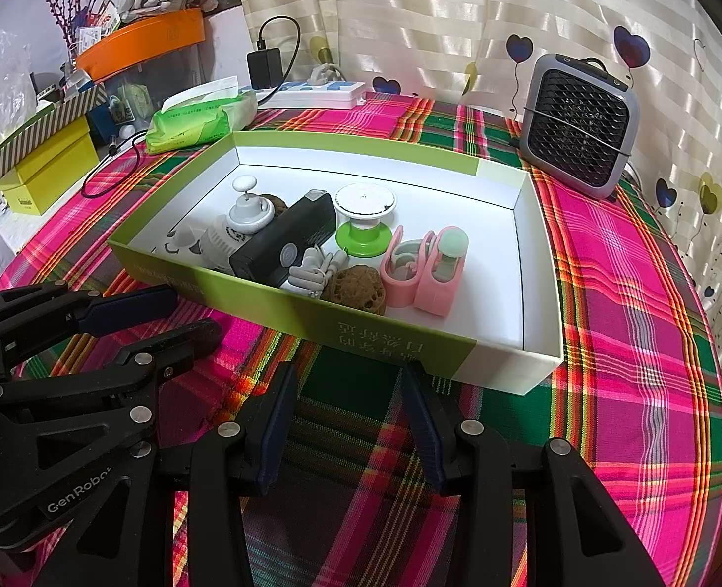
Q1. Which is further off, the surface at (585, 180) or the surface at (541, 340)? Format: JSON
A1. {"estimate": "surface at (585, 180)"}

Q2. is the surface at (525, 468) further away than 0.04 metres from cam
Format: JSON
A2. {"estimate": true}

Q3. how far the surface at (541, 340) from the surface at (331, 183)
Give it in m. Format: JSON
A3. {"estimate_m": 0.177}

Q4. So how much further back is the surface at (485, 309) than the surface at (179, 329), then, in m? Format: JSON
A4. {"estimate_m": 0.038}

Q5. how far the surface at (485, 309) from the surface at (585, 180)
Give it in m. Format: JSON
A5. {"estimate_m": 0.212}

